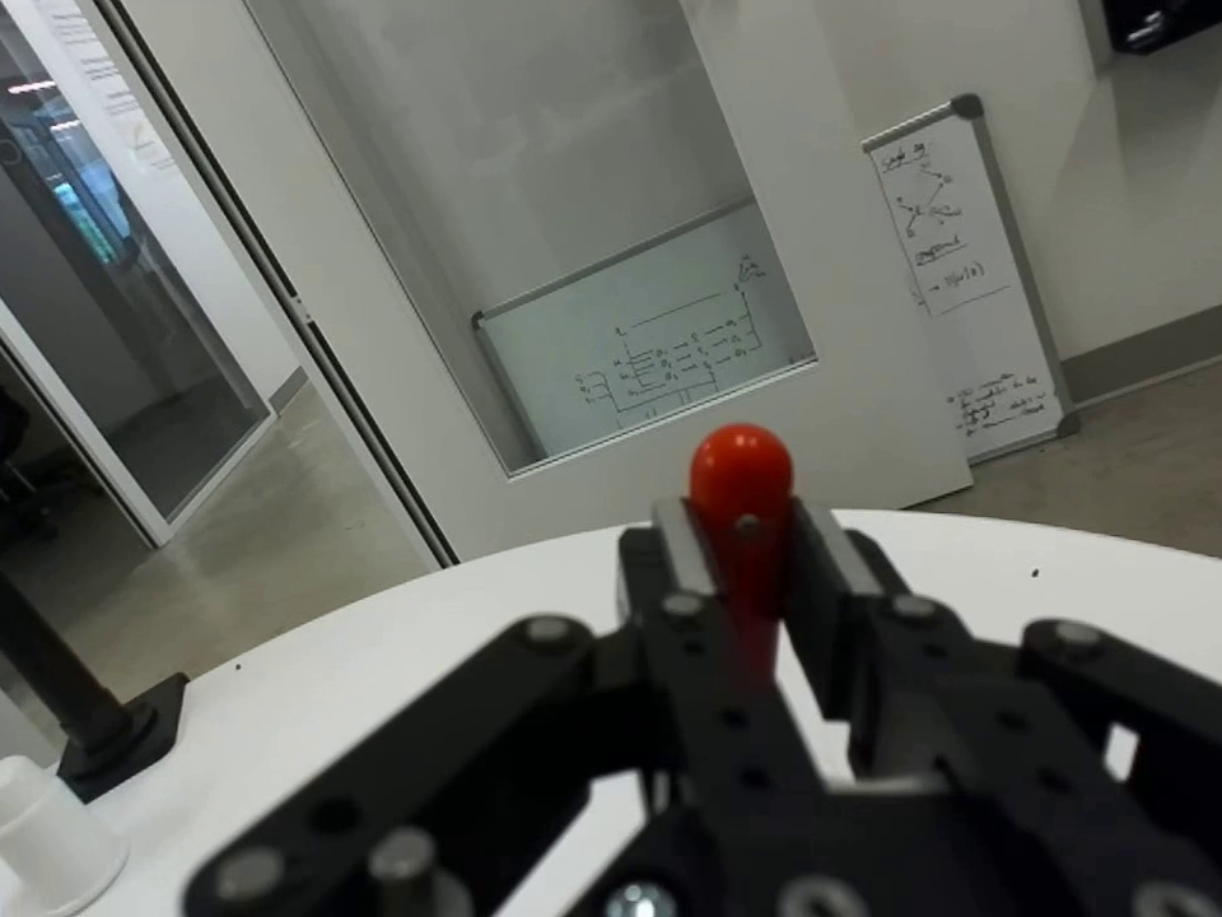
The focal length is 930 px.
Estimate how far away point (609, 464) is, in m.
1.723
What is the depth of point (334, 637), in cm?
56.3
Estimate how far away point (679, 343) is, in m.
1.718
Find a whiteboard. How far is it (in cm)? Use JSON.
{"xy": [965, 269], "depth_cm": 160.0}
